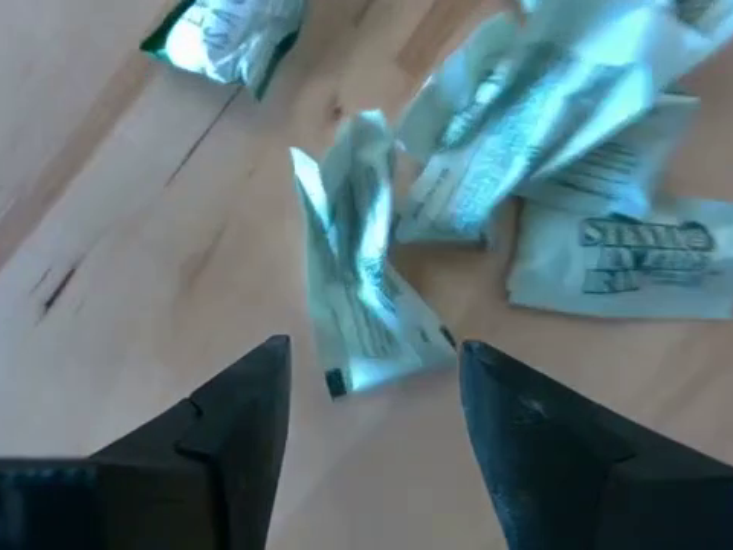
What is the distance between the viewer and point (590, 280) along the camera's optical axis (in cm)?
11.9

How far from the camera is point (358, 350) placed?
0.11m

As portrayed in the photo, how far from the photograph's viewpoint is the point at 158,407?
0.368 feet

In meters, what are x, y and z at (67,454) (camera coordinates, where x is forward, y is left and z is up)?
(0.110, 0.070, -0.042)

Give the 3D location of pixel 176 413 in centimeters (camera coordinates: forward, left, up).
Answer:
(6.9, 2.7, -2.0)

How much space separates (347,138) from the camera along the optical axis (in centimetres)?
9.7

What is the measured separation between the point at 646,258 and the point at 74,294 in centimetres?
13.2

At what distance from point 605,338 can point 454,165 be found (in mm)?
61

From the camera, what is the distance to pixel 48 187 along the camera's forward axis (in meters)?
0.10

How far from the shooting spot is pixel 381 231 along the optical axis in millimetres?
102

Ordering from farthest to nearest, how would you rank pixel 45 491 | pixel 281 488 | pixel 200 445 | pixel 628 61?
pixel 281 488 > pixel 628 61 > pixel 200 445 > pixel 45 491

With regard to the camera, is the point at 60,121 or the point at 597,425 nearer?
the point at 597,425

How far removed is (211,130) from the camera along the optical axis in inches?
4.18

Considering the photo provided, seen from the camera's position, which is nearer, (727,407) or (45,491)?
(45,491)

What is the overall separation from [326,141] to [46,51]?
6.1 cm

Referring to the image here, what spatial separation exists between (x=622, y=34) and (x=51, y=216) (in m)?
0.12

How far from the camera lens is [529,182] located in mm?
105

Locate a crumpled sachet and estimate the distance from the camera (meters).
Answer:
[358, 275], 0.106 meters
